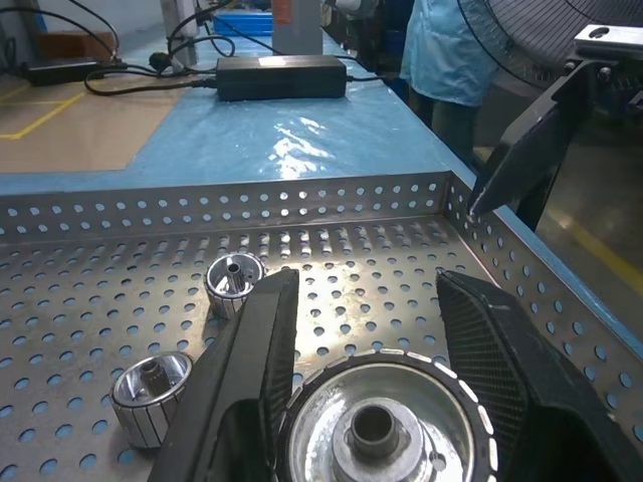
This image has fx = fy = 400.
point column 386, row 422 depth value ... 70mm
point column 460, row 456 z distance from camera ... 68mm
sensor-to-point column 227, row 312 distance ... 233mm
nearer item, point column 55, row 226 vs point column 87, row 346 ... point column 87, row 346
